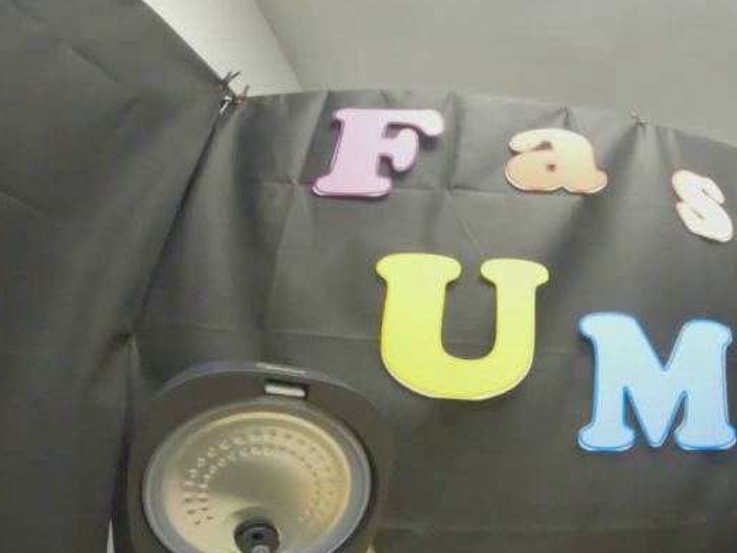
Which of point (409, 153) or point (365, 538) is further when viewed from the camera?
point (409, 153)

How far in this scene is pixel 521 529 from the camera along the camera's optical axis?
0.691m

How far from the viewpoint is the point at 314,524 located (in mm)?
395

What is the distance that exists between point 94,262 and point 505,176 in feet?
3.212

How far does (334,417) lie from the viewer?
38.4 cm

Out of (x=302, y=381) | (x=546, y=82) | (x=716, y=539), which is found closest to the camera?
(x=302, y=381)

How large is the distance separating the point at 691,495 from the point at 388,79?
9.898 feet

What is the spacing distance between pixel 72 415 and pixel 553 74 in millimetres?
2898

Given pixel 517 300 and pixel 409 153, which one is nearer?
pixel 517 300

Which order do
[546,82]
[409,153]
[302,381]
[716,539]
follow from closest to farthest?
[302,381]
[716,539]
[409,153]
[546,82]

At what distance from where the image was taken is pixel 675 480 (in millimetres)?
676

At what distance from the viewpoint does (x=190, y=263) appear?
103.4 cm

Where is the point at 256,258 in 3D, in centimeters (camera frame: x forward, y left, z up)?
(105.1, 26.4, 5.7)

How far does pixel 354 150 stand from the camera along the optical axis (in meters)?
1.191

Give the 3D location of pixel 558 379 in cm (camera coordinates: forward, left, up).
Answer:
(82.4, -37.9, -22.6)

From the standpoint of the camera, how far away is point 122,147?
3.102 ft

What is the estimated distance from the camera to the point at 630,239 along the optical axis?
3.078ft

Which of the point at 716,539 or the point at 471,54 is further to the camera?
the point at 471,54

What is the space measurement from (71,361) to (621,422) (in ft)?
3.641

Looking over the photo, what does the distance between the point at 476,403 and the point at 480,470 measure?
14.9 cm

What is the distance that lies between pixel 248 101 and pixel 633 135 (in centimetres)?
118.1

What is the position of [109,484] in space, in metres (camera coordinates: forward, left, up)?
(0.724, 0.556, -0.432)

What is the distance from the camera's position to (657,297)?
2.818 ft
